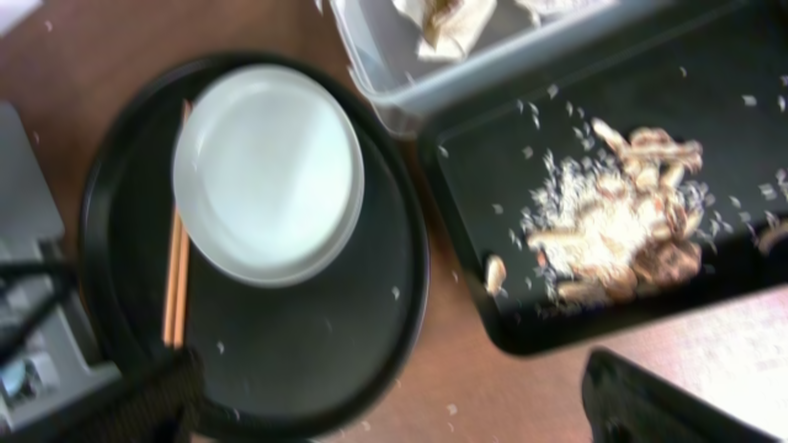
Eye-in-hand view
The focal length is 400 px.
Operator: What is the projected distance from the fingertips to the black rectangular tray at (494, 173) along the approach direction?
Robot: 23 cm
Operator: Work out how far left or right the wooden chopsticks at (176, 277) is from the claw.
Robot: left: 22 cm
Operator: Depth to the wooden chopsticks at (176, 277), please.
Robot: 40 cm
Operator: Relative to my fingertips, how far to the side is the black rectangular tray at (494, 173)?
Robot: right: 8 cm
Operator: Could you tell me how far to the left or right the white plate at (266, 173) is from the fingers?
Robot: left: 12 cm
